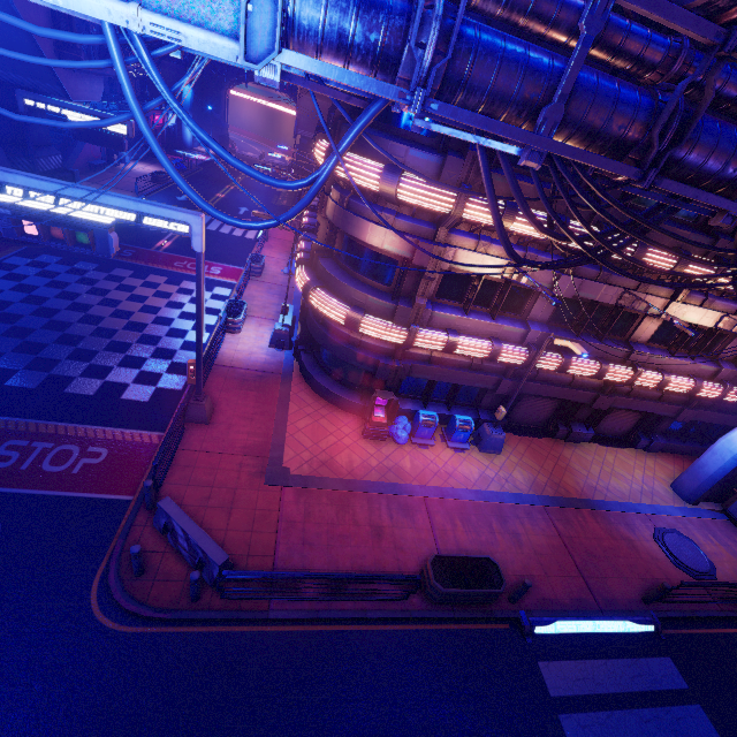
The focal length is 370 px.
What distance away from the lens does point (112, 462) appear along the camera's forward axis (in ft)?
37.7

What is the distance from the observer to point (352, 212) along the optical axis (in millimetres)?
12617

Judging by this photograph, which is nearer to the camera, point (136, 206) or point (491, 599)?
point (136, 206)

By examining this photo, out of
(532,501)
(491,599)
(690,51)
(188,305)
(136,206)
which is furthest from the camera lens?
(188,305)

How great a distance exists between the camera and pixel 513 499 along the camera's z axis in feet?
46.6

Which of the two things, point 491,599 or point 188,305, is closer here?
point 491,599

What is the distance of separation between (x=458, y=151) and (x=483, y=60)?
4546 millimetres

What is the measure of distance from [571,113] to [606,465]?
16.0 metres

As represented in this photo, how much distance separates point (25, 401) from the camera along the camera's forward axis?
12.5m

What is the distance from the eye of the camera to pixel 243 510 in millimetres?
11062

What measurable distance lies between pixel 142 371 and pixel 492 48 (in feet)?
50.6

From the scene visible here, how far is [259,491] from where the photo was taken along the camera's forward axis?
38.5 ft

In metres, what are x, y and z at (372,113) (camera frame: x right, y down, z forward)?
(0.08, -4.99, 7.21)

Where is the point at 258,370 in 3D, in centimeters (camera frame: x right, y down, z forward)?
(-500, 8, 1675)

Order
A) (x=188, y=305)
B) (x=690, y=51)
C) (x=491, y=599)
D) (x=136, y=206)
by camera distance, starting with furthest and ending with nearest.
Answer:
(x=188, y=305) > (x=491, y=599) > (x=136, y=206) > (x=690, y=51)

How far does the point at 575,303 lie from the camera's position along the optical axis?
1474 cm

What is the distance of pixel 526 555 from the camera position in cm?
1230

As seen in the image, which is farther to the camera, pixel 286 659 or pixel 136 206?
pixel 136 206

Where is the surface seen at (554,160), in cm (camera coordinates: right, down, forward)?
(380, -425, 754)

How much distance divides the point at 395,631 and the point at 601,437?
50.8 ft

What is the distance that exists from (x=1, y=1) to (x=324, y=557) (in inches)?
1029

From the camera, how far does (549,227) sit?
941 cm

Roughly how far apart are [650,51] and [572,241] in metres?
3.55
